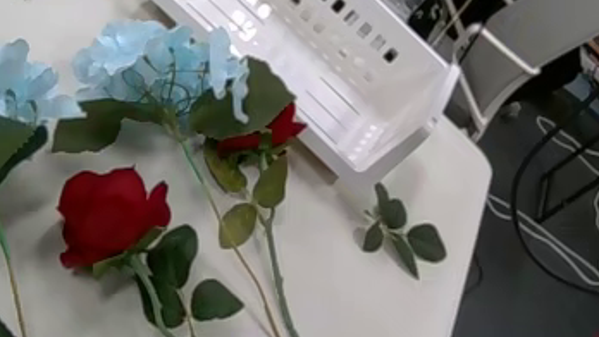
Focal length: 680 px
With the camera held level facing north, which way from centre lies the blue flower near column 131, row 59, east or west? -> west
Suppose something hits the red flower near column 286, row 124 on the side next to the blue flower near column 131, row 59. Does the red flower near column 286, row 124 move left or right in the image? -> right
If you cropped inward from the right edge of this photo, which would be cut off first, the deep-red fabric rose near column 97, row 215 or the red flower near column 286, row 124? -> the red flower
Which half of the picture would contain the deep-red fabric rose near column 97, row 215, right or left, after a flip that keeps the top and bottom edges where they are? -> right
